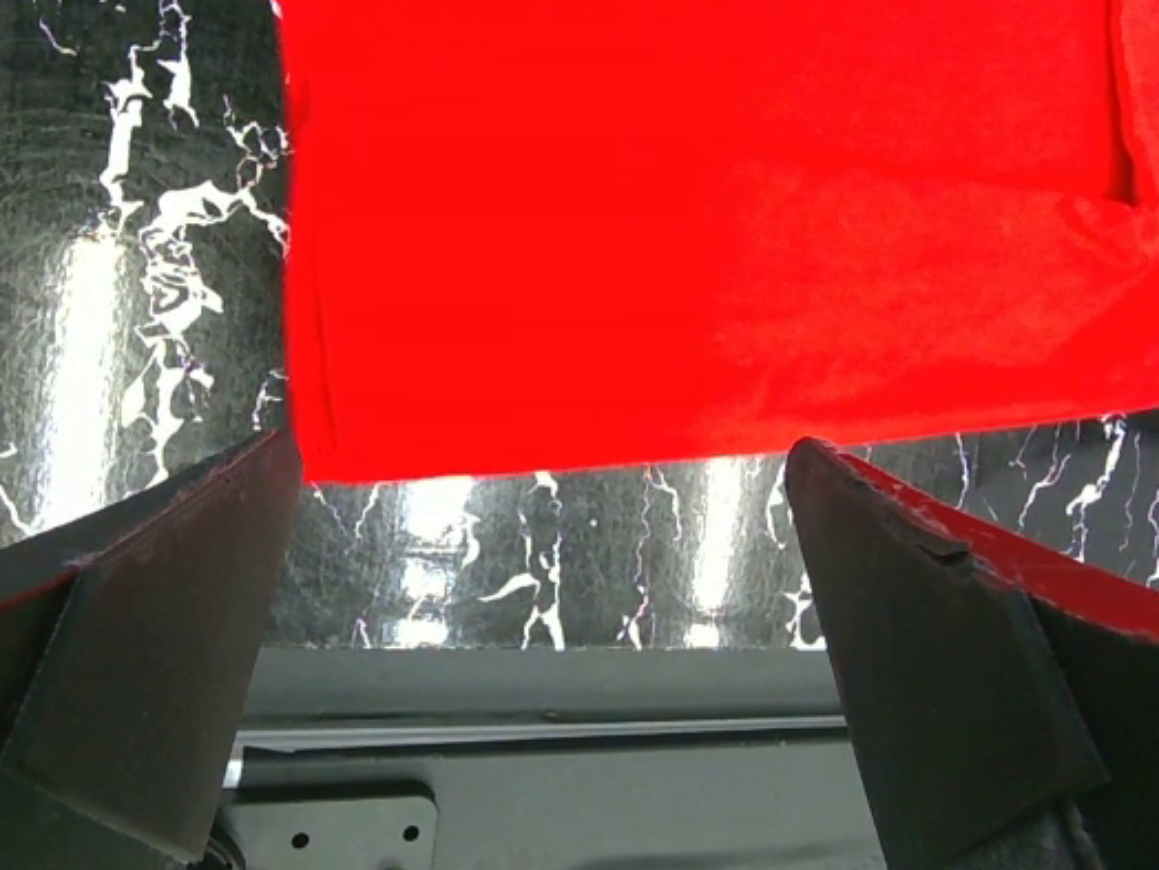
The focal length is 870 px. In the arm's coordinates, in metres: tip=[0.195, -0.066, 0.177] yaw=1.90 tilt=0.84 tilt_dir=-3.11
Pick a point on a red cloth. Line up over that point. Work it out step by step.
Red cloth: pixel (719, 129)
Spot straight below the gripper: (398, 364)
Offset right in the picture ≈ 0.124 m
Offset up in the picture ≈ 0.091 m
Picture right, in the arm's axes = (cos(yaw), sin(yaw)) = (cos(1.90), sin(1.90)) = (-0.323, 0.946)
Picture up, in the arm's axes = (-sin(yaw), cos(yaw)) = (-0.946, -0.323)
Move = offset right × picture right + offset up × picture up = 0.124 × (-0.323, 0.946) + 0.091 × (-0.946, -0.323) = (-0.126, 0.088) m
Goal = tip + move = (0.195, -0.066) + (-0.126, 0.088) = (0.069, 0.022) m
Distance to move = √((-0.126)² + 0.088²) = 0.154 m
Already lined up (within 0.02 m)? 0.154 ≥ 0.02, so no
